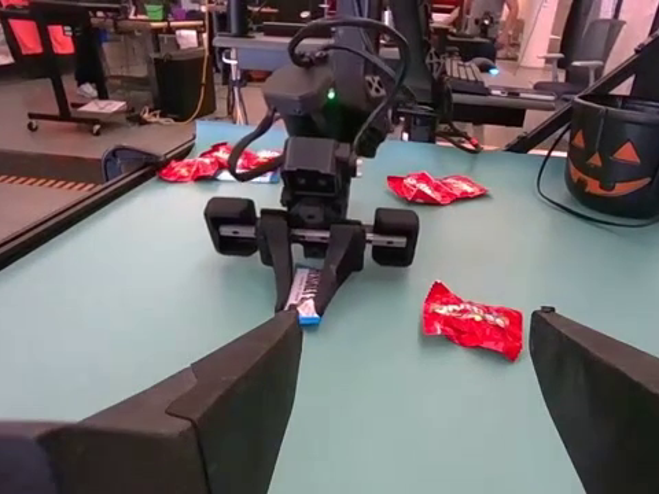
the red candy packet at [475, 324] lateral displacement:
Right: 64 mm
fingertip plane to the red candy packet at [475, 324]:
205 mm
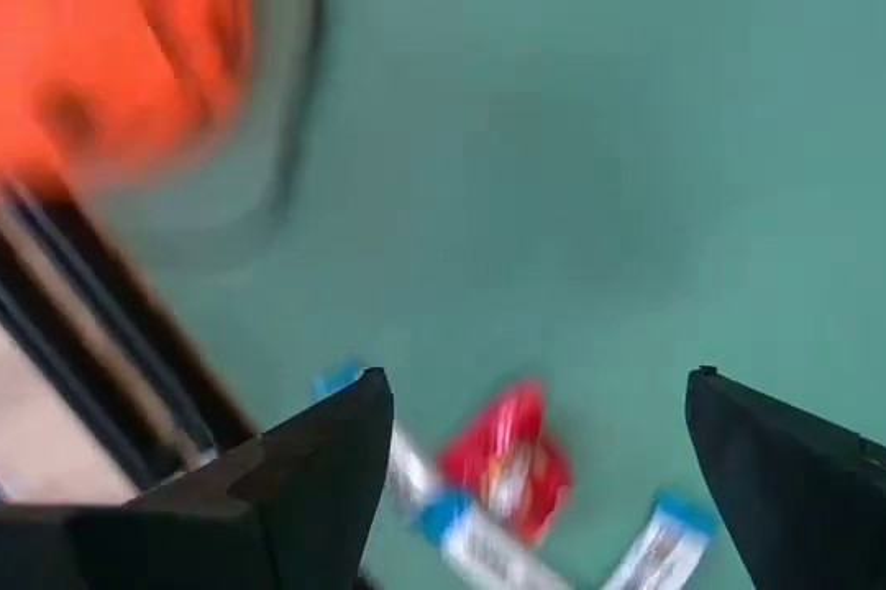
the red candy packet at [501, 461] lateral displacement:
Left: 7 mm
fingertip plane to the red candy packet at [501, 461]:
133 mm
